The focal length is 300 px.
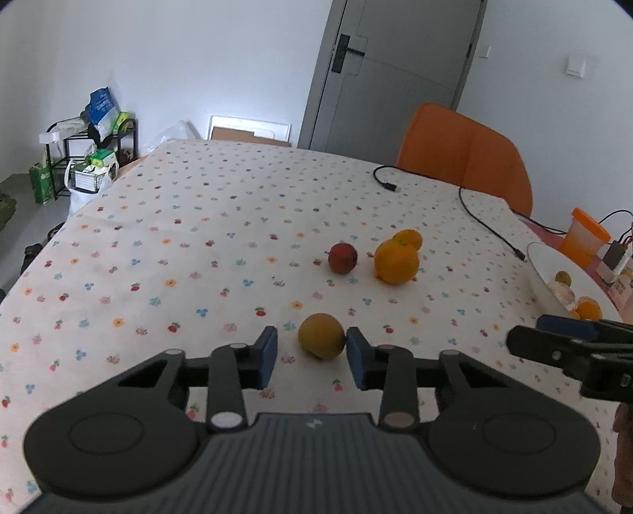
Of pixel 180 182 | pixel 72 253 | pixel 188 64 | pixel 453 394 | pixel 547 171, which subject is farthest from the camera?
pixel 188 64

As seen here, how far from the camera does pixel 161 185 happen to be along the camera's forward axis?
0.959ft

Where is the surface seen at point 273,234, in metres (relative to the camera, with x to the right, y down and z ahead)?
(-0.037, -0.027, 0.262)

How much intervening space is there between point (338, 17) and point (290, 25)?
25.6 centimetres

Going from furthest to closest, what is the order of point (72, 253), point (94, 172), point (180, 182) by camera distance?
point (94, 172)
point (180, 182)
point (72, 253)

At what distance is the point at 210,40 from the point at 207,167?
55.77 inches

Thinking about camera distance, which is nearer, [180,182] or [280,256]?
[280,256]

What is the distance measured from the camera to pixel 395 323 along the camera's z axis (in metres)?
0.21

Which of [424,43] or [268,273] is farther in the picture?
[424,43]

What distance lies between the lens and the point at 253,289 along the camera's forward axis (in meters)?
0.20

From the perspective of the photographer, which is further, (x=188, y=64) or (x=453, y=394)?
(x=188, y=64)

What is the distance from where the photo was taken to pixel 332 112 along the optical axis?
1.50 metres

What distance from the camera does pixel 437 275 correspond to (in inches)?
10.60

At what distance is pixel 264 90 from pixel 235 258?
1530 mm

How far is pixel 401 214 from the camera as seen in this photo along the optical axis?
35.6 centimetres

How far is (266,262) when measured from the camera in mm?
230

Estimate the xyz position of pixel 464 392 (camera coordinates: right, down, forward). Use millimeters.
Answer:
(40, 34, 66)

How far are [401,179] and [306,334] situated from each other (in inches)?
15.65

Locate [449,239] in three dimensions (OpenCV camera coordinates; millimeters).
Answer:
(165, -31, 337)

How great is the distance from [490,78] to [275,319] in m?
1.73

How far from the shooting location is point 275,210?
11.62 inches

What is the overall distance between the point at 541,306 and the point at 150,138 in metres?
1.91

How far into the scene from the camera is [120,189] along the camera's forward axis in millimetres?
267
